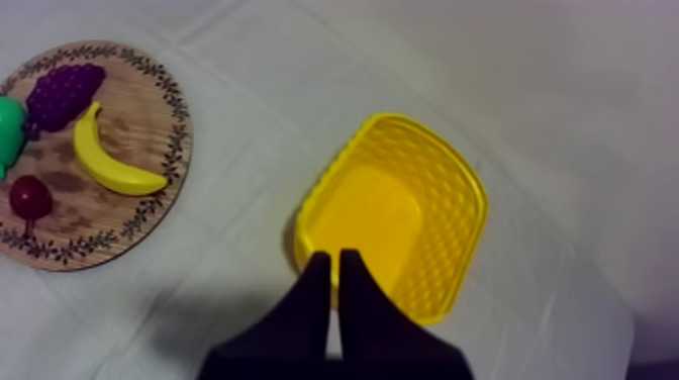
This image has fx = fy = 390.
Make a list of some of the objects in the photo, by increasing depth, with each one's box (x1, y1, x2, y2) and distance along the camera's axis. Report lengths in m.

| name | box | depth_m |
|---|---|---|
| red toy cherry | [9, 176, 53, 236] | 0.303 |
| purple toy grapes | [25, 64, 106, 140] | 0.342 |
| yellow toy banana | [74, 101, 167, 196] | 0.354 |
| round wooden board | [0, 41, 192, 271] | 0.416 |
| yellow plastic basket | [295, 113, 488, 324] | 0.513 |

